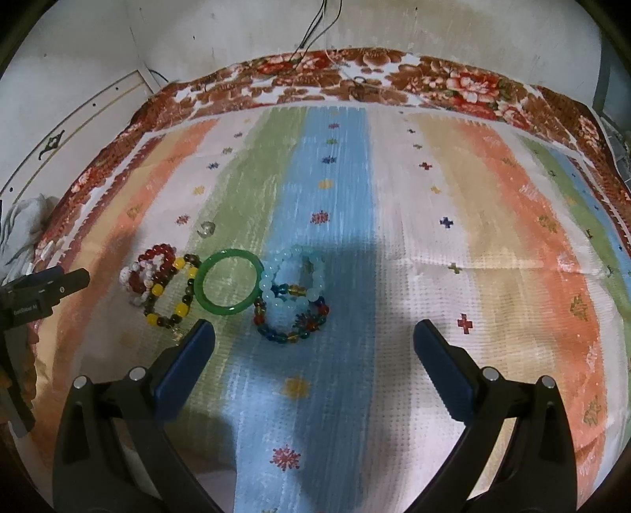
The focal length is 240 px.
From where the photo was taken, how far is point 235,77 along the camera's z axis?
0.676 m

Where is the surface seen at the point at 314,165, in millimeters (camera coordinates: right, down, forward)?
(-2, -127, 330)

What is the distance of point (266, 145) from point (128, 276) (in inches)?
11.87

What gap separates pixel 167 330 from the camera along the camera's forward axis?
203mm

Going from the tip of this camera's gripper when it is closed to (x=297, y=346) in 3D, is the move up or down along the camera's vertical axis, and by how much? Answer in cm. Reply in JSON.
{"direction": "down", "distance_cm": 3.8}

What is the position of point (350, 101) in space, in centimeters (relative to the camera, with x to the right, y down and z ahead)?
(8.0, -35.8, 48.0)

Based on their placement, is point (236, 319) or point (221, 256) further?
point (221, 256)

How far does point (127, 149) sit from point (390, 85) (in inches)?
31.92

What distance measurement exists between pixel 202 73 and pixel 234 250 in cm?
104.3

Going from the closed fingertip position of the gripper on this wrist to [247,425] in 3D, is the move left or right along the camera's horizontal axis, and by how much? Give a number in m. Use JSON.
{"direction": "left", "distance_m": 0.055}

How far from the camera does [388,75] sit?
55.3 centimetres

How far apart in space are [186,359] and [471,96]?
81.1cm

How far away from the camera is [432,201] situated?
0.266 metres

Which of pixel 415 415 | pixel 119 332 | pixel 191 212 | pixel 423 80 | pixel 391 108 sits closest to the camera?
pixel 415 415

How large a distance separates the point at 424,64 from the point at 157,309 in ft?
2.902

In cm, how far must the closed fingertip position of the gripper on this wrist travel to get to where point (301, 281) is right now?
9.8

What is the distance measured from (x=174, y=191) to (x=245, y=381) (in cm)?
31.7

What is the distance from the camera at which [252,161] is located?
356 millimetres

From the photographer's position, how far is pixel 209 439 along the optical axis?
0.141 metres

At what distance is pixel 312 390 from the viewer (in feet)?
0.542

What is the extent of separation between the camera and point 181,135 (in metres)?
0.487

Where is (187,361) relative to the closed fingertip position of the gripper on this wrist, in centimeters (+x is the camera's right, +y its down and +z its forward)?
(-5.0, 0.4, -5.3)

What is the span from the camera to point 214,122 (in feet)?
1.619

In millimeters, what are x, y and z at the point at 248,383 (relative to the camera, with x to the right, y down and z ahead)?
(-54, 103, 171)

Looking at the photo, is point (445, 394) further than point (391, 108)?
No

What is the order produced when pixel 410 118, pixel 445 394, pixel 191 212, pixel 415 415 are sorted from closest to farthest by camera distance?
pixel 445 394 < pixel 415 415 < pixel 191 212 < pixel 410 118

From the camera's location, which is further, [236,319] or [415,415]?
[236,319]
